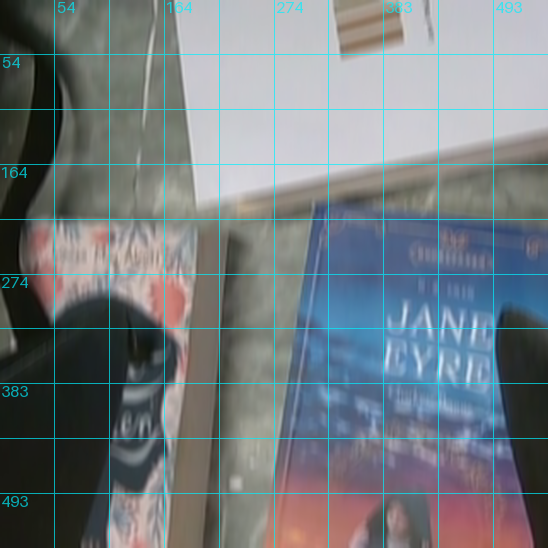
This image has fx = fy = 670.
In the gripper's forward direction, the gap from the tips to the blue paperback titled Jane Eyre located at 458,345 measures 7.9 cm.
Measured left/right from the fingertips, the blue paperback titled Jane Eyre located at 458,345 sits 6.1 cm right.
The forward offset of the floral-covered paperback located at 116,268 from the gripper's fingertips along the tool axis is 14.3 cm.
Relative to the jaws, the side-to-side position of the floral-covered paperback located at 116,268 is 11.7 cm left.
